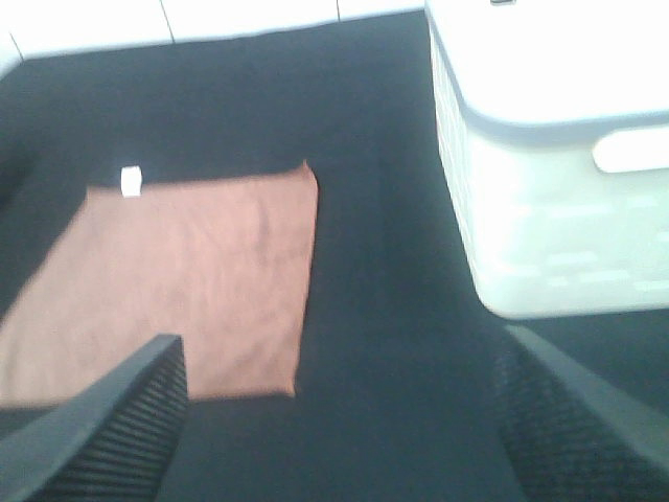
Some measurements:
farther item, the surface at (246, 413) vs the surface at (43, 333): the surface at (43, 333)
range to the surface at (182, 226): 64.6 cm
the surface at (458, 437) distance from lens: 39.9 cm
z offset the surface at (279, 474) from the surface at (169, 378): 28.7 cm
